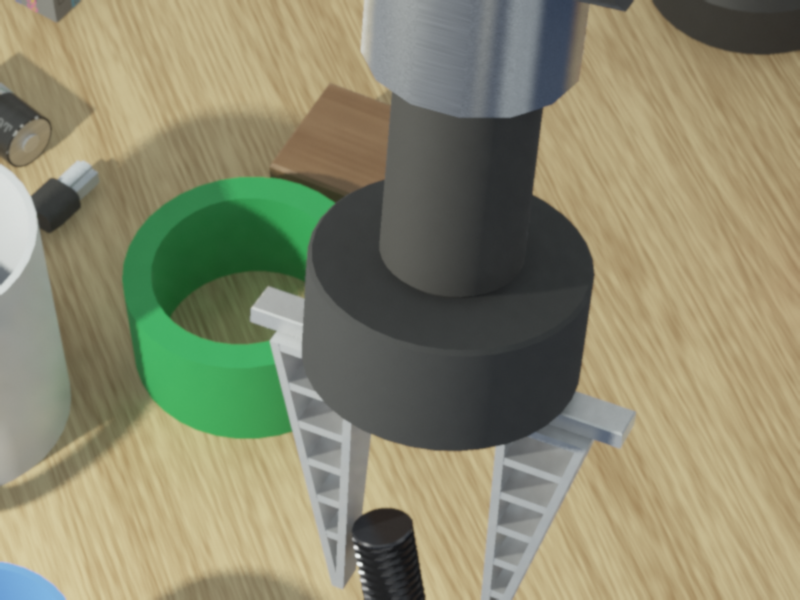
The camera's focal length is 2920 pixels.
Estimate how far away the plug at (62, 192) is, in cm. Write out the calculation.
Real span ~ 1.8 cm
Endpoints: (49, 178), (77, 209)
Apparent span = sqrt((77 - 49)**2 + (209 - 178)**2) = 42 px
Distance = focal length * real span / apparent span = 2920 * 1.8 / 42 = 125.1 cm
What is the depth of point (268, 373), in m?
1.151
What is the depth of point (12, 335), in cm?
111.5
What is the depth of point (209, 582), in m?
1.142
